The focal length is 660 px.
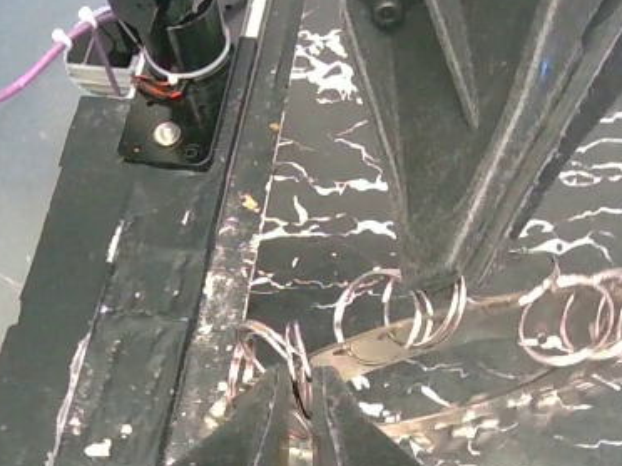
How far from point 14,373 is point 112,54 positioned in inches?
9.58

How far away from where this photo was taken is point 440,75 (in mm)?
154

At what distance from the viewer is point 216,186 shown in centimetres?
47.6

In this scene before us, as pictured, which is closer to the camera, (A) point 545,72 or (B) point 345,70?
(A) point 545,72

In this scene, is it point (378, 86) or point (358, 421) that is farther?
point (378, 86)

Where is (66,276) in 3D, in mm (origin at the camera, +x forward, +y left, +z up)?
(442, 166, -30)

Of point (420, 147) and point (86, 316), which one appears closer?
point (420, 147)

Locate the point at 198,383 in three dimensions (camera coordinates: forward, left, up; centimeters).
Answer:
(41.2, 7.2, -9.6)

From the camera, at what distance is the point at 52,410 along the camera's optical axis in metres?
0.40

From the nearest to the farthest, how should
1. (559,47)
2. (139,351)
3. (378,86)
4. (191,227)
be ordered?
(559,47), (378,86), (139,351), (191,227)

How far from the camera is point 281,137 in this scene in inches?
19.14

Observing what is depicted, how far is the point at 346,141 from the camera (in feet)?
1.58

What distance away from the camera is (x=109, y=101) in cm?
51.0

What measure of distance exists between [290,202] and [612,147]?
230 mm

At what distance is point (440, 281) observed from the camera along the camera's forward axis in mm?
138

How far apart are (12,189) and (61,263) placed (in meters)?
0.08

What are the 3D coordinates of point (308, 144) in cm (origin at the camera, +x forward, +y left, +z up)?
(48.2, 0.2, 6.3)

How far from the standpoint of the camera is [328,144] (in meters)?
0.48

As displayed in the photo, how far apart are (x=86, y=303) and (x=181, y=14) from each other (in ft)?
0.64

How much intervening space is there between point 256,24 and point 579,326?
338mm

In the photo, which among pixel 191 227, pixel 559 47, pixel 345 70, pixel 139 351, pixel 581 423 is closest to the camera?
pixel 559 47

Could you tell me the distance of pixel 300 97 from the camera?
503mm

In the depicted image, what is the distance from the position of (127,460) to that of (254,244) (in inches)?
6.40
